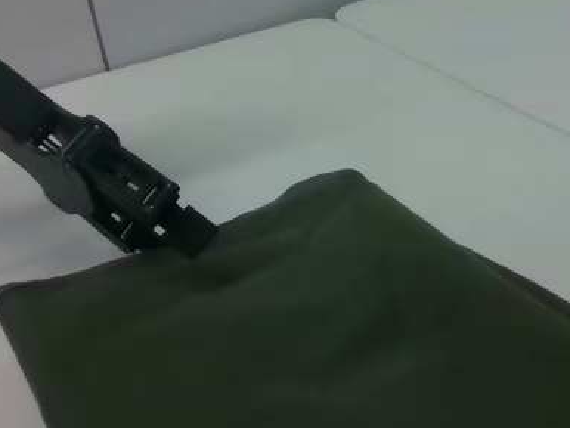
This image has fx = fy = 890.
**Question:** Camera-to-shirt @ (366, 366) range?
**Answer:** 39.1 cm

**Question:** Camera-to-spot at pixel (364, 24) range?
**Answer:** 78.1 cm

**Question:** Camera-to-spot at pixel (81, 30) range?
**Answer:** 74.4 cm

**Question:** Camera-to-spot at pixel (304, 294) range?
**Answer:** 44.2 cm

